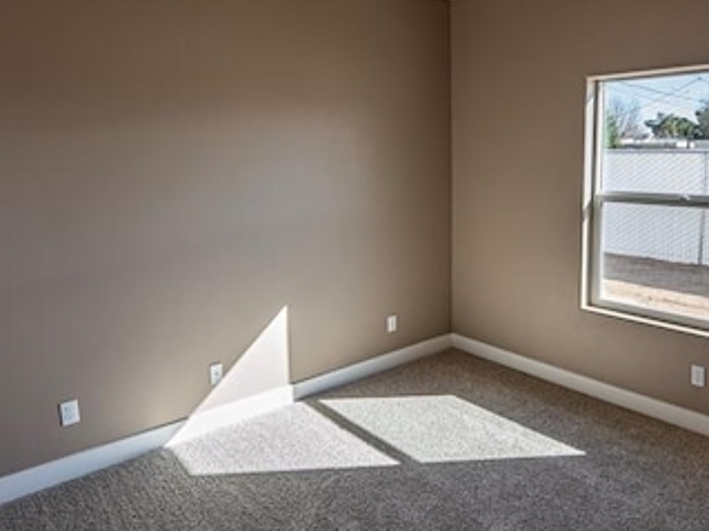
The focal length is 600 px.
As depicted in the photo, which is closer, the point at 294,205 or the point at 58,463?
the point at 58,463

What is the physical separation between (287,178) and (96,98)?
1.11m

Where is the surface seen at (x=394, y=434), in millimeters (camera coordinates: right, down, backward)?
(258, 949, -3487)

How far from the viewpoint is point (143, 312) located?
3.39m

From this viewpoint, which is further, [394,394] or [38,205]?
[394,394]

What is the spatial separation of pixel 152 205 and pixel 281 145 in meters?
0.82

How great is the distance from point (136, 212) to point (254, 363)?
1138mm

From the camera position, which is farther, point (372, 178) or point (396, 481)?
point (372, 178)

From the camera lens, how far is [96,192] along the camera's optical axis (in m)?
3.17

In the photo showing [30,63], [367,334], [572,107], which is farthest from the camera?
[367,334]

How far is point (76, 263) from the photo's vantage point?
10.4 ft

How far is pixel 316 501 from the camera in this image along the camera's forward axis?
9.58 ft

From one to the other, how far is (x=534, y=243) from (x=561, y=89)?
41.5 inches

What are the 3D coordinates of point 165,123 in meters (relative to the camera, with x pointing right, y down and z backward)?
(-0.95, -0.76, -3.30)

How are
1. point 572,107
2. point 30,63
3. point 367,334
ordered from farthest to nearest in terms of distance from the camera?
point 367,334
point 572,107
point 30,63

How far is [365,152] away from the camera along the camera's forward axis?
410 cm

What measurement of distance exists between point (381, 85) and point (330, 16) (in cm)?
57

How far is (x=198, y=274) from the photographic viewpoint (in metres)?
3.54

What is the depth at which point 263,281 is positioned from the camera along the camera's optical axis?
378 centimetres

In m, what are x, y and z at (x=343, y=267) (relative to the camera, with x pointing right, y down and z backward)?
(-0.04, 0.00, -4.14)

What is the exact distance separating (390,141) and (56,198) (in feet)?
6.77

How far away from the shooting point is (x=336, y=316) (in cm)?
416

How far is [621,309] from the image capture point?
11.7ft
